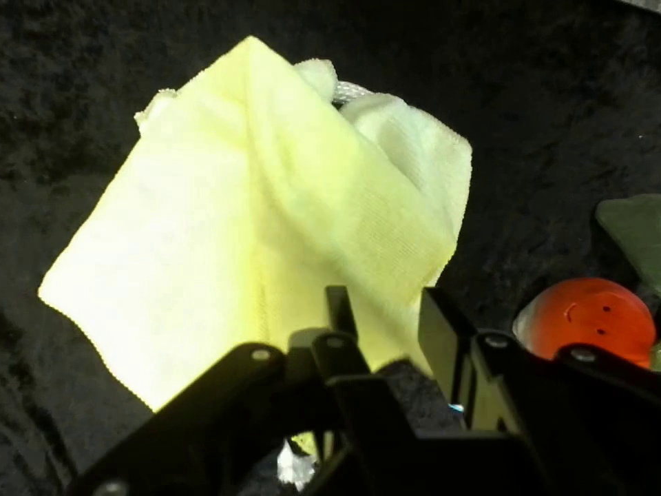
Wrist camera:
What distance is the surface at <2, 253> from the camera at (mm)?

307mm, roughly.

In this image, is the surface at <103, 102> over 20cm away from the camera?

yes

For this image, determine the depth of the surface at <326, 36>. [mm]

I'd say 315mm.

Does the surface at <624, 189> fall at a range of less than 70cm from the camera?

yes

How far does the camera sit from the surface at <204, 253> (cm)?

It's 26cm away.

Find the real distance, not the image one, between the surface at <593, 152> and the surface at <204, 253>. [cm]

My estimate is 27cm.

